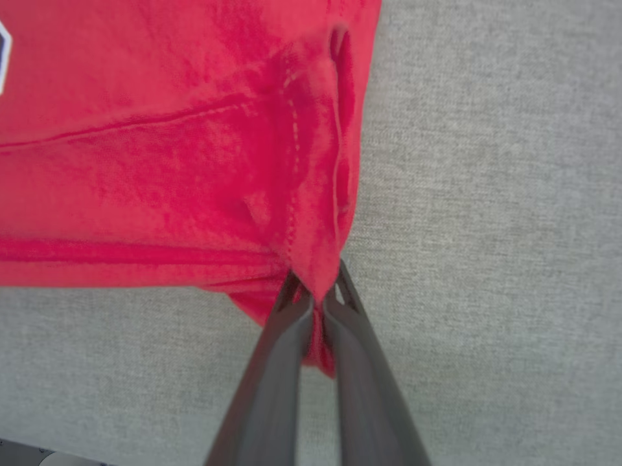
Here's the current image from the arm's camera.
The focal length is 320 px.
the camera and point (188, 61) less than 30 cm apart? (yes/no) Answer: Yes
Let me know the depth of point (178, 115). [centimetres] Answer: In camera coordinates, point (178, 115) has a depth of 11.3 cm.
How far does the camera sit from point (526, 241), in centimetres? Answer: Point (526, 241) is at a depth of 11.8 cm.
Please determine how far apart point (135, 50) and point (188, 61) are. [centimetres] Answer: Between point (135, 50) and point (188, 61), the distance is 2.1 cm.
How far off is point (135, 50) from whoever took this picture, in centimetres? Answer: Relative to the camera, point (135, 50) sits at a depth of 11.5 cm.
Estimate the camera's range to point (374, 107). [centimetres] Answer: Relative to the camera, point (374, 107) sits at a depth of 11.7 cm.
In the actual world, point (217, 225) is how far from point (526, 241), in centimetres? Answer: A straight line from point (217, 225) to point (526, 241) would be 11.4 cm long.
